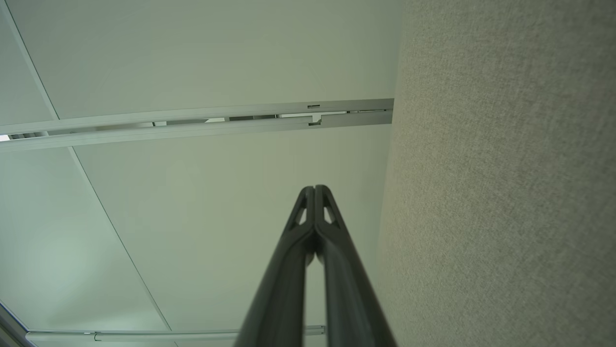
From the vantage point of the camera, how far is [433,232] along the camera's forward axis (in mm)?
229

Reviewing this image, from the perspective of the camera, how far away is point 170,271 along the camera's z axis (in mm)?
839

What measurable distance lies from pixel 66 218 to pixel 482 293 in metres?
1.054

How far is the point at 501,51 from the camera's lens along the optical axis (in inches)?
5.63

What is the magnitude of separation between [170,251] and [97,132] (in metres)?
0.423

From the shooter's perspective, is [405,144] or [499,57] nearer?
[499,57]

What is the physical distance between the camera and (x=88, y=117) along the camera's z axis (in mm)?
615

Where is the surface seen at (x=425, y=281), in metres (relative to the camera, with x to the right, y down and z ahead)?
(0.122, 0.112, 0.249)

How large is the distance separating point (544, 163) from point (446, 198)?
8.9 centimetres

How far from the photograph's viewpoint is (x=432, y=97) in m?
0.221

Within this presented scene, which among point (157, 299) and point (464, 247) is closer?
point (464, 247)

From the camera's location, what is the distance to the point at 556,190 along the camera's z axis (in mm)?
116

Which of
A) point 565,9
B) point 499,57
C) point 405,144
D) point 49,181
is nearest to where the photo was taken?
point 565,9

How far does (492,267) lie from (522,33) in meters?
0.142

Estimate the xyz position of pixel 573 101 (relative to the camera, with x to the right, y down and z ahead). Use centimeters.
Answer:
(12.2, -3.3, 10.6)

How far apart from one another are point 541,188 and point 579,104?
44 mm

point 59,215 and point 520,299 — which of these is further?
point 59,215

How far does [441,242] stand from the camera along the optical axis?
215 mm

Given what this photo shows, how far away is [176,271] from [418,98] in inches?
36.38

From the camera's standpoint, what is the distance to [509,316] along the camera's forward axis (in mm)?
145

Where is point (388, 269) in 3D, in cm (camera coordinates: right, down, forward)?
(12.4, 14.8, 37.4)

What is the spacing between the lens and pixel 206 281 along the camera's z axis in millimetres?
865

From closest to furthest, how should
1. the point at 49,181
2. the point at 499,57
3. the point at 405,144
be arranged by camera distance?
the point at 499,57
the point at 405,144
the point at 49,181
